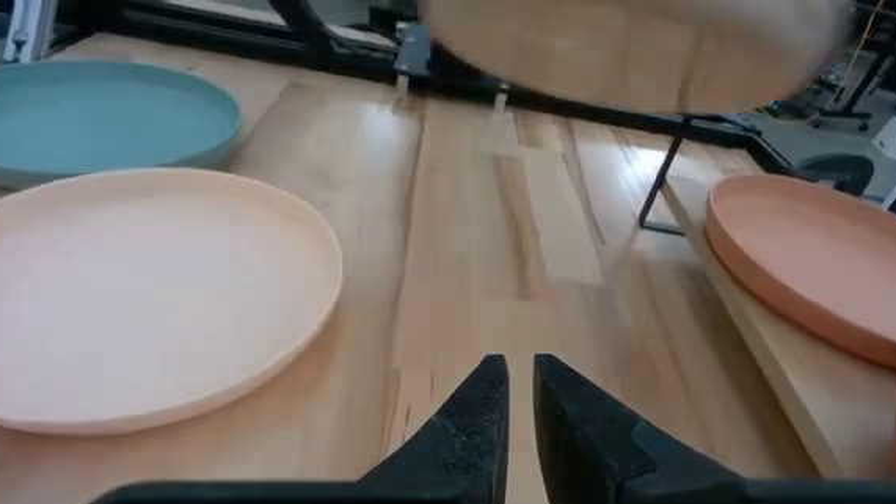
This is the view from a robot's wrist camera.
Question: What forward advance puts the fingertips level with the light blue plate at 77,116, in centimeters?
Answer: The light blue plate at 77,116 is 28.2 centimeters ahead.

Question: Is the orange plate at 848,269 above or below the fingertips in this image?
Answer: The orange plate at 848,269 appears above the fingertips in the image.

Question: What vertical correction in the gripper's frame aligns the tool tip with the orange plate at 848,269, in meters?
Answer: The gripper's vertical error to the orange plate at 848,269, expressed in its own frame, is 0.045 meters down.

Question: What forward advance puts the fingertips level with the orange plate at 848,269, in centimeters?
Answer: The orange plate at 848,269 is 20.2 centimeters ahead.

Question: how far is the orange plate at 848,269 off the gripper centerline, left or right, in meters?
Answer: Close to 0.218 meters right.

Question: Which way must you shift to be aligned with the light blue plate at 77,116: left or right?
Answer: Left.

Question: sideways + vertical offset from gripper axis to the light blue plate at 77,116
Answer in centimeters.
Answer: Move the gripper 29.6 centimeters left and 4.1 centimeters up.

